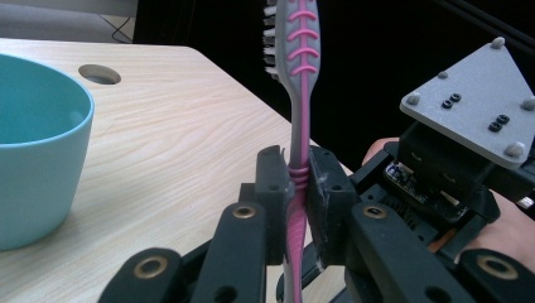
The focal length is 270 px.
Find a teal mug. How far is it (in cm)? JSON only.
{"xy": [47, 104], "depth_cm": 19.2}
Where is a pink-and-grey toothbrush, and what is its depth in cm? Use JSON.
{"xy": [292, 38], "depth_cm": 8.6}
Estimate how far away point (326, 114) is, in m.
1.124
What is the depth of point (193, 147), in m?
0.346
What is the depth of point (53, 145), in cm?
14.2
